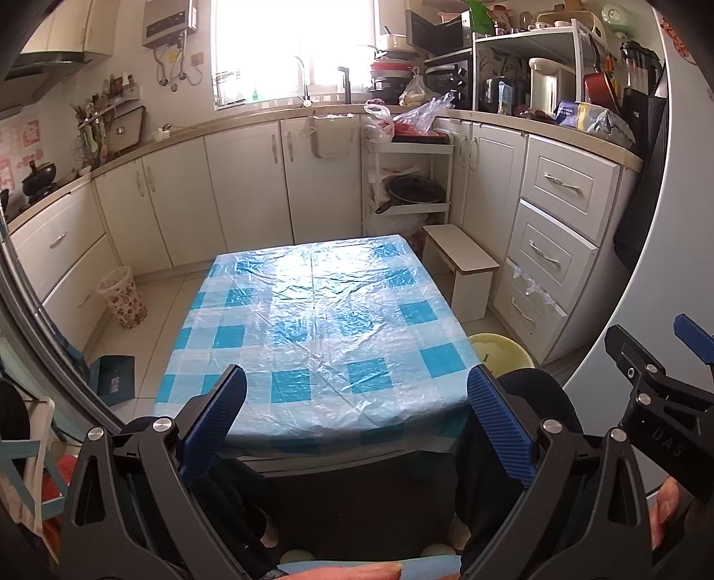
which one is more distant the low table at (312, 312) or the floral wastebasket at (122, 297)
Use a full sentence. Of the low table at (312, 312) and the floral wastebasket at (122, 297), the camera is farther from the floral wastebasket.
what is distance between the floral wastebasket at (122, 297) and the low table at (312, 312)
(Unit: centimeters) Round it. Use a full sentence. Taking depth into account, the floral wastebasket at (122, 297) and the low table at (312, 312) are 111 cm apart.
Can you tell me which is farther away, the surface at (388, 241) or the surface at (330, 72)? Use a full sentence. Between the surface at (330, 72) and the surface at (388, 241), the one that lies farther from the camera is the surface at (330, 72).
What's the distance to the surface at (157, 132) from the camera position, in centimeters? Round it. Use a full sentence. The surface at (157, 132) lies at roughly 109 cm from the camera.
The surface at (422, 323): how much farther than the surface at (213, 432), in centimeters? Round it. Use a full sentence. Subtracting the depth of the surface at (213, 432) from that of the surface at (422, 323) gives 37 cm.
